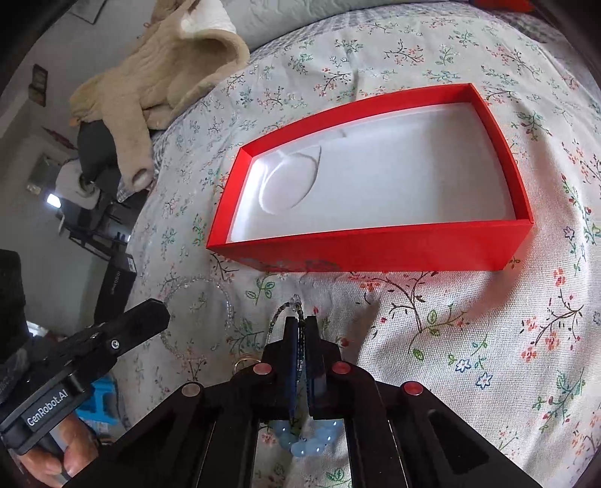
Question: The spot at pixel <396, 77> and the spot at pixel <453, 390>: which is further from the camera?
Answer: spot at pixel <396, 77>

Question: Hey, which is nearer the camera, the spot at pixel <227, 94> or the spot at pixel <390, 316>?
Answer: spot at pixel <390, 316>

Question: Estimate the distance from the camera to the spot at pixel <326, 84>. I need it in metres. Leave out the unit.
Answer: 0.247

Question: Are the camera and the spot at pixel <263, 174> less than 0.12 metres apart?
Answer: nope

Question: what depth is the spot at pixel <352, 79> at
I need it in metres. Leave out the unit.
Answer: 0.227

